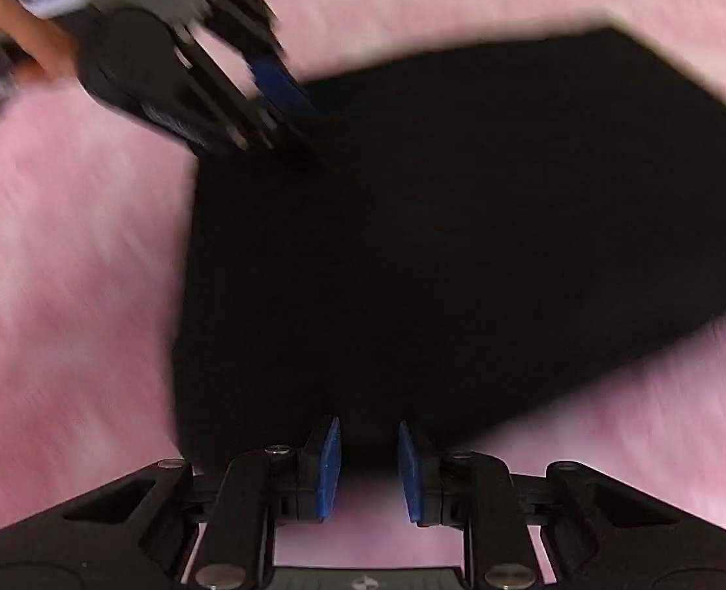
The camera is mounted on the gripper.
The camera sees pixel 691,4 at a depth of 41.8 centimetres.
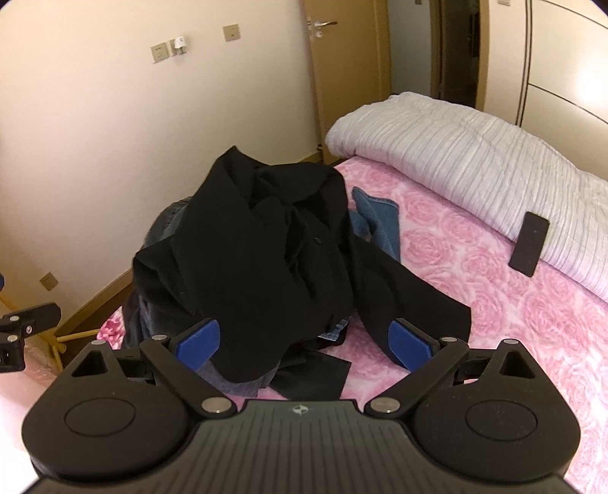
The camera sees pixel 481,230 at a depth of 67.3 centimetres.
